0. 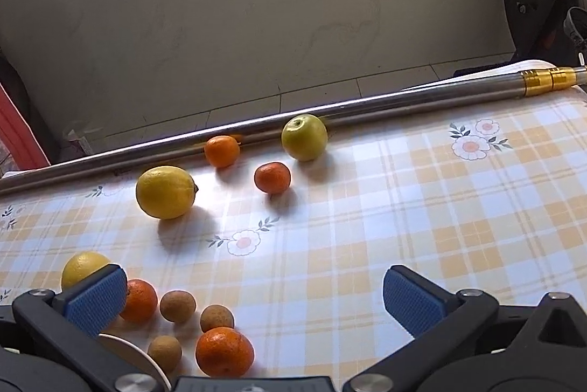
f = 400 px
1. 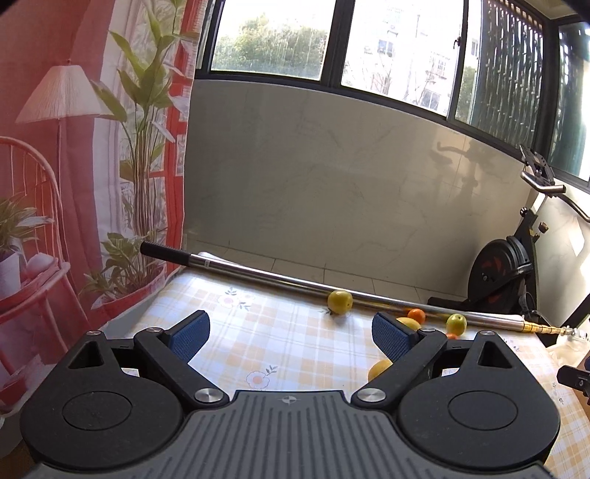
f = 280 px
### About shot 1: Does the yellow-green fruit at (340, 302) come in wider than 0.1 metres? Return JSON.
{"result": false}

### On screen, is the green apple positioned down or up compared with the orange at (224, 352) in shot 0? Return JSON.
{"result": "up"}

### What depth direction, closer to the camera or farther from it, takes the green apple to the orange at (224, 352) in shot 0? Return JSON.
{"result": "closer"}

